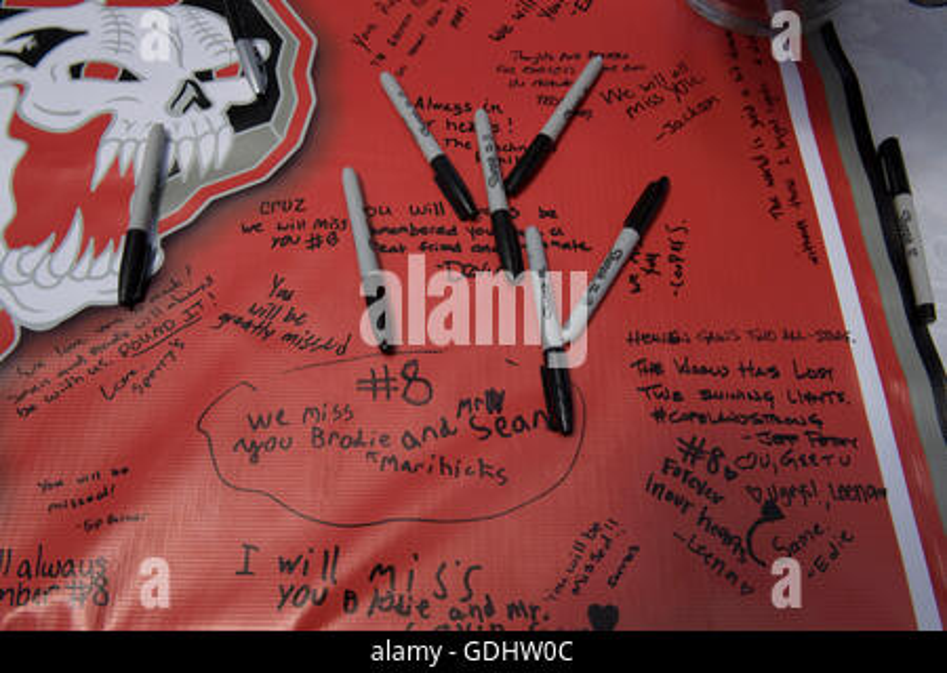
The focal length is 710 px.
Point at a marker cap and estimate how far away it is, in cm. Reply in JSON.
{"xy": [558, 396], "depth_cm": 43.6}
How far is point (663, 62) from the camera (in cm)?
56.6
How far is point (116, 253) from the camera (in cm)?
48.5
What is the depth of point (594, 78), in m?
0.552
